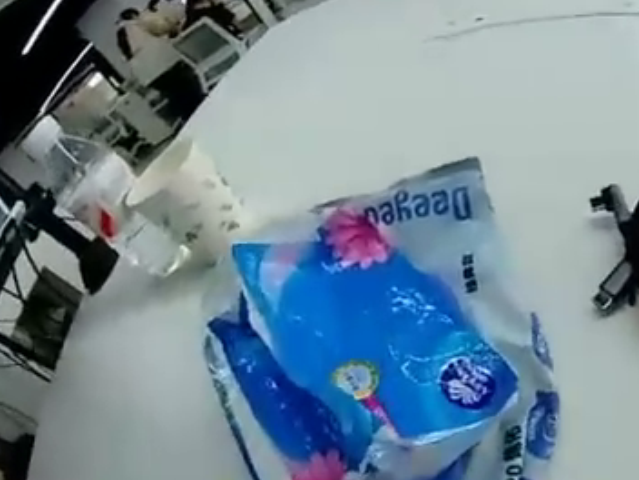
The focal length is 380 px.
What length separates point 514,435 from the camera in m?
0.108

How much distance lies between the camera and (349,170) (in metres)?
0.278

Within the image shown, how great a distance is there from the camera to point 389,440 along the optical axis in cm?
9.0

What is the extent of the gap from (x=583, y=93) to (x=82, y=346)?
1.699 ft

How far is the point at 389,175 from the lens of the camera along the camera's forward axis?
249 millimetres

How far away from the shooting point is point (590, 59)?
9.25 inches

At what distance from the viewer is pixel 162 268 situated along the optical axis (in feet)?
1.034

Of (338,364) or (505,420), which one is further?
(338,364)

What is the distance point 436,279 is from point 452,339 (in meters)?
0.033

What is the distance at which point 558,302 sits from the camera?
13.8cm

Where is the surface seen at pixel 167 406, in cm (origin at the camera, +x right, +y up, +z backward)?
(-10.2, -10.5, -22.2)

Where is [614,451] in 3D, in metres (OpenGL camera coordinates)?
(0.104, -0.068, -0.089)

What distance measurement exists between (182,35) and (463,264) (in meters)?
2.919

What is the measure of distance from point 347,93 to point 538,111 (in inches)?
7.88

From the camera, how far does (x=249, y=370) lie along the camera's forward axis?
0.549 ft

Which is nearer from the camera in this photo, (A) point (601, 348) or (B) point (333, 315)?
(A) point (601, 348)

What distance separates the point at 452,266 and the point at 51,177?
289 mm

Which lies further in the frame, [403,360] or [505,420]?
[403,360]

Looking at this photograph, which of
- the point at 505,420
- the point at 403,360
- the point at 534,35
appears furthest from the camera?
the point at 534,35

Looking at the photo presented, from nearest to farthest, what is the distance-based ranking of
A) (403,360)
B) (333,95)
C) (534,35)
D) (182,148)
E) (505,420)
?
(505,420) < (403,360) < (182,148) < (534,35) < (333,95)

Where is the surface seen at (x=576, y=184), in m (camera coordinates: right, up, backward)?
(0.134, 0.036, -0.170)

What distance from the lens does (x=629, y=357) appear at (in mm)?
107

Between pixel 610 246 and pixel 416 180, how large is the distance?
0.331ft
